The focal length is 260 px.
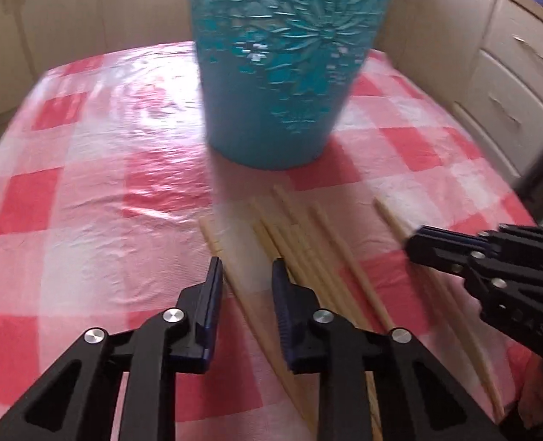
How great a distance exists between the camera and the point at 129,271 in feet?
0.39

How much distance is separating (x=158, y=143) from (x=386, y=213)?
0.17 m

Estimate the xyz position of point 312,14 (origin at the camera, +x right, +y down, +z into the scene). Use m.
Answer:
(0.020, -0.083, 0.082)

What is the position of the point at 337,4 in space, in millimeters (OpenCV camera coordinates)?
(30, -88, 79)

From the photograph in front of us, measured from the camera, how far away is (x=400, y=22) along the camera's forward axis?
72.1 centimetres

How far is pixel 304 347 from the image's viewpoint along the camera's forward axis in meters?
0.07

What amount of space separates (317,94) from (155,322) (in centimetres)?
12.7

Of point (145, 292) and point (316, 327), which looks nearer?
point (316, 327)

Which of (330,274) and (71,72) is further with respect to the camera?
(71,72)

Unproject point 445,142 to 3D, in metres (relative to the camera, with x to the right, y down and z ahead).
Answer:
(0.196, -0.081, 0.236)

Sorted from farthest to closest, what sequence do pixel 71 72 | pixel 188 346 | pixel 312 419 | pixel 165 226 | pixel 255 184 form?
pixel 71 72 → pixel 255 184 → pixel 165 226 → pixel 312 419 → pixel 188 346

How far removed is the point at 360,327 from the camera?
0.12 m

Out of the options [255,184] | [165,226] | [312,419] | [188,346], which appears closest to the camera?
[188,346]

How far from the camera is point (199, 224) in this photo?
0.471 ft

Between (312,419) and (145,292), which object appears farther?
(145,292)

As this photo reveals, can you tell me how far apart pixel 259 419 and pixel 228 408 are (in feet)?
0.05

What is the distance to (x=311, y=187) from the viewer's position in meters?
0.17

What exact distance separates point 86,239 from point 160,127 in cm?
10.7

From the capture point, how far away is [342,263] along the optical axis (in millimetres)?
144

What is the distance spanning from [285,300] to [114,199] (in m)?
0.12

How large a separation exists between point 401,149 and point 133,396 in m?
0.25

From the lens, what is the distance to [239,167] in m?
0.17

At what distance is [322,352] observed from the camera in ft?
0.23
